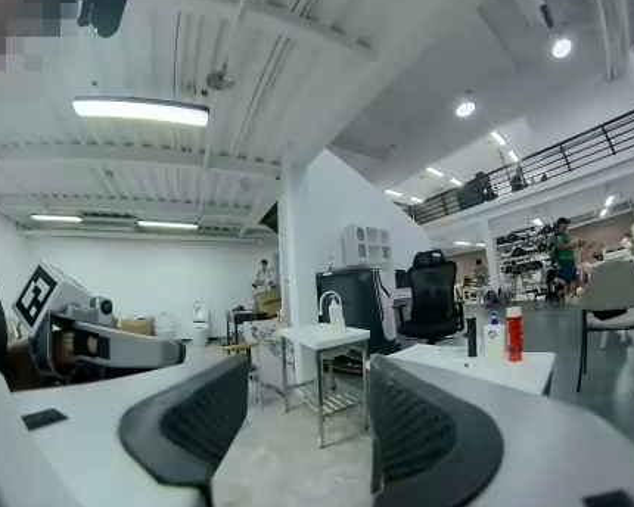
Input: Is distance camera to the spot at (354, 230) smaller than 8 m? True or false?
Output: true
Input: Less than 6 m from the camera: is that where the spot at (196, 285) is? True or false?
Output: true
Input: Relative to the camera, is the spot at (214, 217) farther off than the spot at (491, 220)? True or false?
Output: false
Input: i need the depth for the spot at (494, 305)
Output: 4.89 m
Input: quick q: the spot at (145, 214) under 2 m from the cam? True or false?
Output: false
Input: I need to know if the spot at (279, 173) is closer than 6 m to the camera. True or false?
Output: true
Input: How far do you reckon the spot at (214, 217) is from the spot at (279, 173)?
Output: 2.05 m
